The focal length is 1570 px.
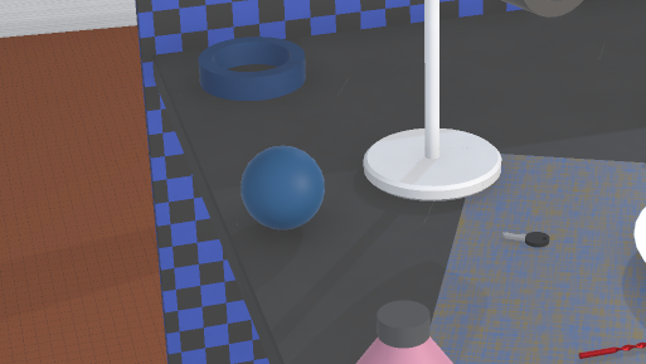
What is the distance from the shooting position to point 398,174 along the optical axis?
1.306 m

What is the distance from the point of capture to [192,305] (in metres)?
1.734

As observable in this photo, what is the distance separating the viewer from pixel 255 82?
58.08 inches

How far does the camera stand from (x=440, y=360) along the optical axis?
89.5 cm

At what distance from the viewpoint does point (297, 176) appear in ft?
4.002

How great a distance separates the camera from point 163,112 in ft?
5.328

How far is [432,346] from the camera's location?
89.5 centimetres

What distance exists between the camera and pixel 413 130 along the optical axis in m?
1.381
